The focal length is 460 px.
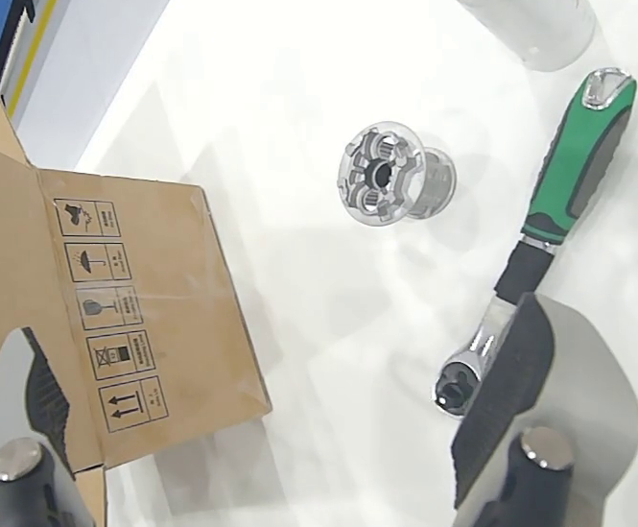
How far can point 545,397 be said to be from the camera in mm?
80

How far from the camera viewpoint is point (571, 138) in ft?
0.756

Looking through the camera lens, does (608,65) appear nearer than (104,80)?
Yes

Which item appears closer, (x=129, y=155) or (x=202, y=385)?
(x=202, y=385)

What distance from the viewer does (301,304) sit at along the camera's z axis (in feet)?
1.285

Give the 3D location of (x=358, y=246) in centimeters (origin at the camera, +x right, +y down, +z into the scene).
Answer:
(2.6, -0.7, 35.2)

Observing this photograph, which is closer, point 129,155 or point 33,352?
point 33,352

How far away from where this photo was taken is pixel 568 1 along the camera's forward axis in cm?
21.3

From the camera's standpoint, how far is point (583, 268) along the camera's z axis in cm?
25.6

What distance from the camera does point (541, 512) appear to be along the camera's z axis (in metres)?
0.067

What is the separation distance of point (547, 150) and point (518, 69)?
0.167 ft

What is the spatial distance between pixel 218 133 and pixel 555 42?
31.0 cm

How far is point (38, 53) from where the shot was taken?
7.795ft

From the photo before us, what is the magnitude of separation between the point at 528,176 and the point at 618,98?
6.3cm

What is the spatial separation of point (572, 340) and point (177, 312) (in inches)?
13.49

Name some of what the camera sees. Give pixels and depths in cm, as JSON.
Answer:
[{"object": "box", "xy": [116, 273], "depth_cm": 35.8}, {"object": "ratchet wrench", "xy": [573, 156], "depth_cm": 23.1}]

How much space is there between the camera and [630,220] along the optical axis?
0.241m

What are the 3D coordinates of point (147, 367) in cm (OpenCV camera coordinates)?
(-13.4, 8.4, 34.5)
